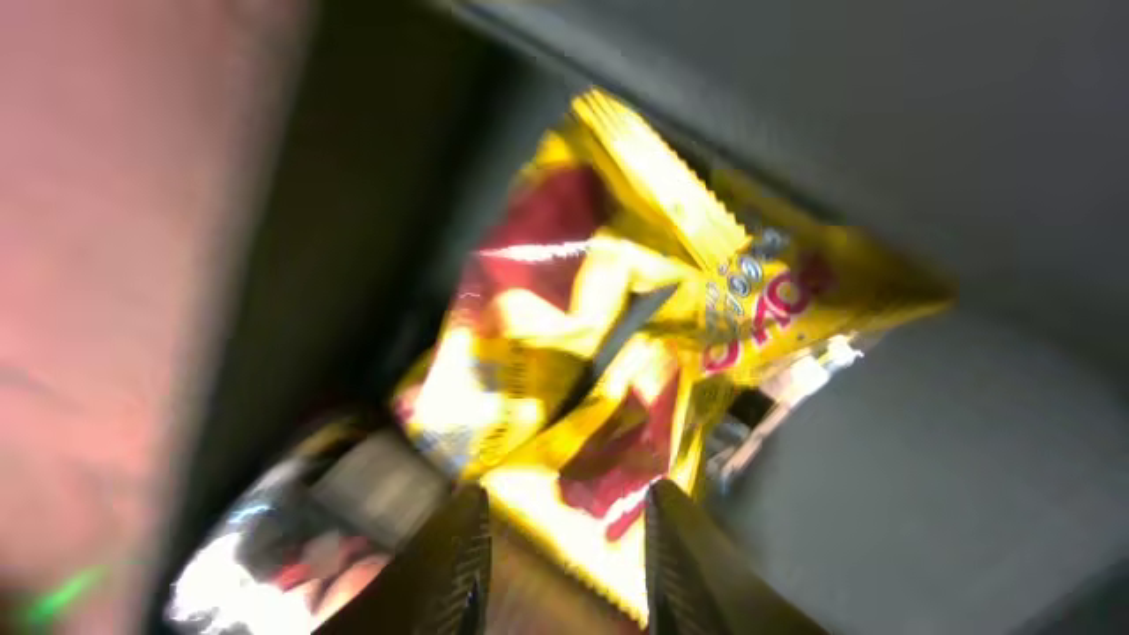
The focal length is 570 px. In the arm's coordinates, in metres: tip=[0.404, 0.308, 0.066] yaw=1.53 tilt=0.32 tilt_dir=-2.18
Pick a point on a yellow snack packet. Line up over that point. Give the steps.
Yellow snack packet: at (570, 484)
Going straight down, the gripper lands at: (602, 430)
Gap right in the image ≈ -0.006 m
Gap up in the image ≈ -0.013 m
Image right, in the arm's axes = (cos(yaw), sin(yaw)) = (cos(1.53), sin(1.53)) = (0.041, 0.999)
Image up, in the arm's axes = (-sin(yaw), cos(yaw)) = (-0.999, 0.041)
Move = gap right × image right + gap up × image up = -0.006 × (0.041, 0.999) + (-0.013) × (-0.999, 0.041) = (0.013, -0.007) m
Target = tip + move = (0.404, 0.308) + (0.013, -0.007) = (0.417, 0.301) m
Distance to move = √(0.013² + (-0.007)²) = 0.015 m
Lined up already (within 0.02 m)? 0.015 < 0.02, so yes
